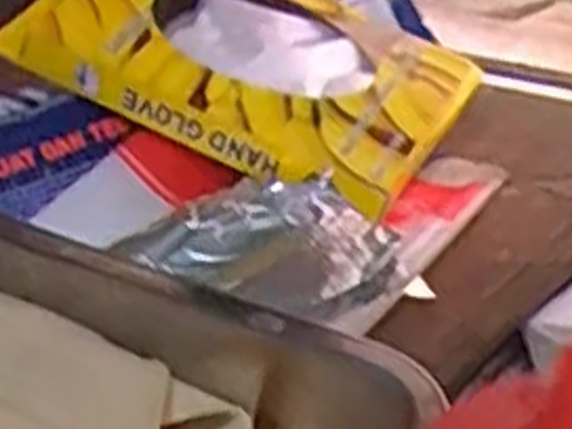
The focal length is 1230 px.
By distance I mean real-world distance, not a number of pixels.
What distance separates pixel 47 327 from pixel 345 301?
0.11 metres

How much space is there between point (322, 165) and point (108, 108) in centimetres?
9.7

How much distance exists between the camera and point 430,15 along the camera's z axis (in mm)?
739

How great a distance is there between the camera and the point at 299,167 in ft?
1.66

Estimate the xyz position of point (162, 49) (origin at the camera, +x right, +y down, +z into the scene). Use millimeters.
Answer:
(-52, -70, 521)

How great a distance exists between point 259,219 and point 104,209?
77mm

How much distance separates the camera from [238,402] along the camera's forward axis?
382mm

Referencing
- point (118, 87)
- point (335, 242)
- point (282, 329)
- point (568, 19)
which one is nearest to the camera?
point (282, 329)

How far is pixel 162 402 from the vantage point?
1.192 feet

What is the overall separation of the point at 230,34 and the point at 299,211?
10.3 centimetres

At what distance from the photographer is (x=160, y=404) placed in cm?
36.3

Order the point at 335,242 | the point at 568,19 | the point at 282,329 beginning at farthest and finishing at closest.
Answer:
the point at 568,19 → the point at 335,242 → the point at 282,329

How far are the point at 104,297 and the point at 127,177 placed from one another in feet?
0.43

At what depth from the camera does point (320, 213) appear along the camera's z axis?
48.6cm

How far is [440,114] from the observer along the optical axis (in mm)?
533

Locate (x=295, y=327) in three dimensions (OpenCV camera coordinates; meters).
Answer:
(0.003, 0.036, 0.389)

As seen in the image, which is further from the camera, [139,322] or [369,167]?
[369,167]

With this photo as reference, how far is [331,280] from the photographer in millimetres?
451

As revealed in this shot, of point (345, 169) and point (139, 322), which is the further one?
point (345, 169)

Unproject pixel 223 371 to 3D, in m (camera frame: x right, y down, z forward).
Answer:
(-0.020, 0.050, 0.388)

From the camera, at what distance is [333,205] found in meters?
0.49

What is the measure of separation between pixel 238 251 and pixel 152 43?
0.332ft
